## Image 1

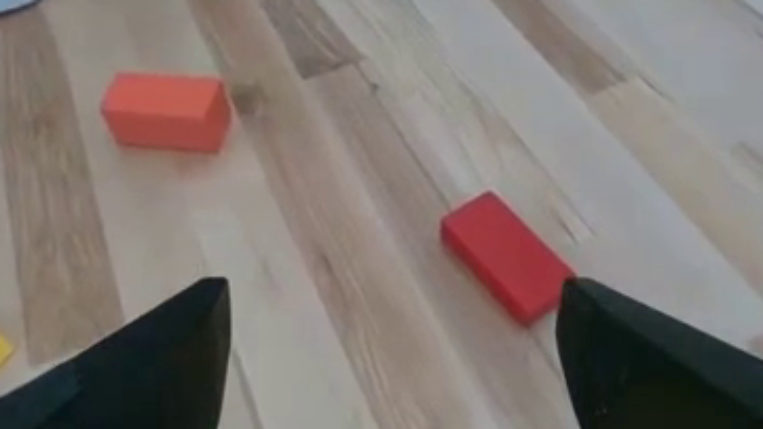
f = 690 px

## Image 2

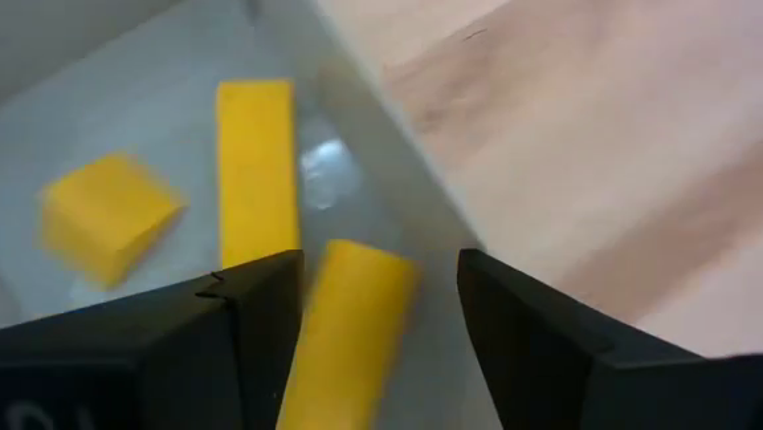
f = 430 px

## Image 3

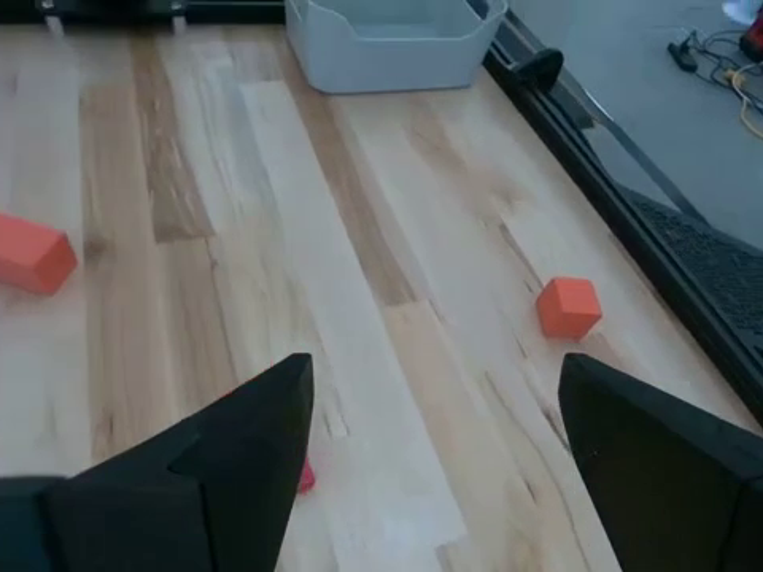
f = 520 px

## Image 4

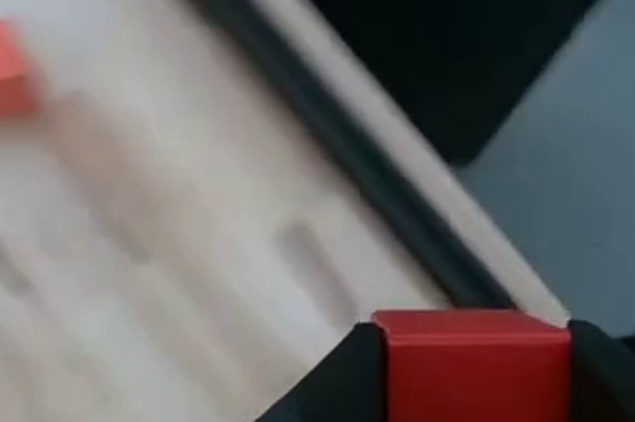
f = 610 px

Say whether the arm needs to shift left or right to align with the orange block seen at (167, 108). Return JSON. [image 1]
{"estimate": "left"}
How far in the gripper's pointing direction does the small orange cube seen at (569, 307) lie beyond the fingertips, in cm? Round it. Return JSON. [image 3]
{"estimate_cm": 22}
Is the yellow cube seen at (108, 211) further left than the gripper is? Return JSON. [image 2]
{"estimate": true}
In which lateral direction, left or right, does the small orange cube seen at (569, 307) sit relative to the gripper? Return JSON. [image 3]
{"estimate": "right"}
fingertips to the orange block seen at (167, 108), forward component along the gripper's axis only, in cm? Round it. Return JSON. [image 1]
{"estimate_cm": 26}
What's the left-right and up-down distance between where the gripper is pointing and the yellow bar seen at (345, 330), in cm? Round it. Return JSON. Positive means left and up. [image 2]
{"left_cm": 1, "up_cm": -2}
